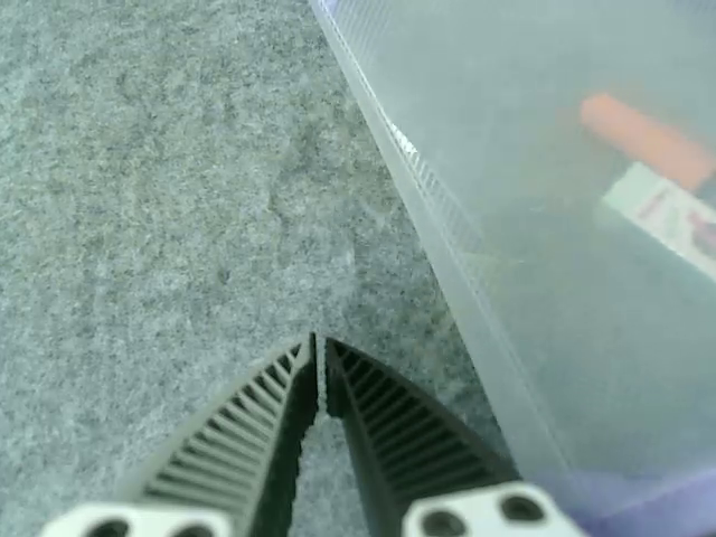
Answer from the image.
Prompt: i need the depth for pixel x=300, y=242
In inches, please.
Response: I'd estimate 6.5 in.

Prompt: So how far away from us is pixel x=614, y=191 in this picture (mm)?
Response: Roughly 155 mm.

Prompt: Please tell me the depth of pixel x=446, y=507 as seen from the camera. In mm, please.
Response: Depth: 74 mm.

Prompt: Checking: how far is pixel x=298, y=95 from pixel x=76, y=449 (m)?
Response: My estimate is 0.136 m.

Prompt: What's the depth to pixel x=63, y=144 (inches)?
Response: I'd say 7.3 in.

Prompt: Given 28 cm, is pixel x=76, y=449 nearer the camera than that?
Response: yes

